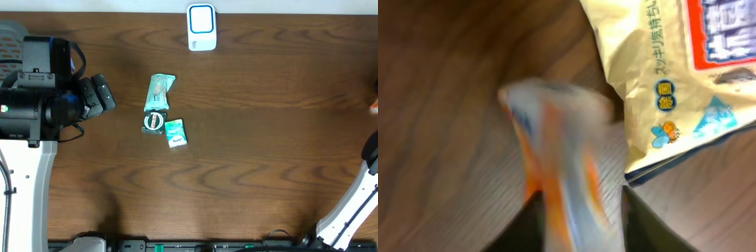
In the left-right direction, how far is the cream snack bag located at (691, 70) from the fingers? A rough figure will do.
Right by 0.07 m
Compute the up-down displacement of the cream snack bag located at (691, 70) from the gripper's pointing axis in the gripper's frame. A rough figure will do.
Up by 0.04 m
